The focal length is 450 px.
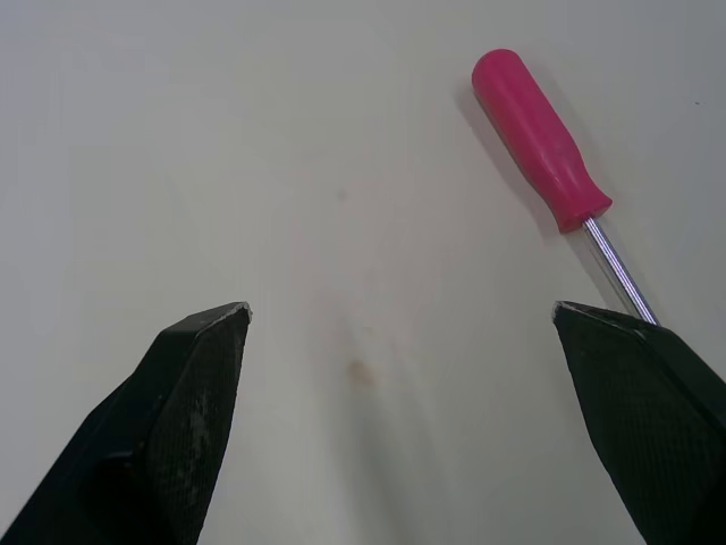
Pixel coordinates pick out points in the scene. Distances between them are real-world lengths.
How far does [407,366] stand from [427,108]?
11.9cm

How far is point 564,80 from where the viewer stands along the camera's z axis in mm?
204

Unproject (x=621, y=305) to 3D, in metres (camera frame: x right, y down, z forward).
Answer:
(0.100, 0.012, 0.172)

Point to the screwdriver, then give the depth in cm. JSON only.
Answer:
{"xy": [550, 158], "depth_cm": 17.7}

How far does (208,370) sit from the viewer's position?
75 millimetres

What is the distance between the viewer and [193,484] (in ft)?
0.221

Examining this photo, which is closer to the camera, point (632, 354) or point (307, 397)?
point (632, 354)

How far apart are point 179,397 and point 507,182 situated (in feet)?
0.550

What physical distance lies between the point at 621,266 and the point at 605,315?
10.6 cm

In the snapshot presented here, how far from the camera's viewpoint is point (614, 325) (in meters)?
0.079

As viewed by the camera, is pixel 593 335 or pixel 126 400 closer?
pixel 126 400

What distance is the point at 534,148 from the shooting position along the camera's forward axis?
0.179 metres

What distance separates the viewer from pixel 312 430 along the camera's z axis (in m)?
0.177

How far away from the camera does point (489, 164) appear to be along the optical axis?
197 mm

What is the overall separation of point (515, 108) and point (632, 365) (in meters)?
0.141

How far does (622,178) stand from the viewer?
0.615 ft

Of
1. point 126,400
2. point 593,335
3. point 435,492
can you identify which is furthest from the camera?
point 435,492

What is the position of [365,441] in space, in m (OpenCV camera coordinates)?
(0.001, 0.065, 0.174)
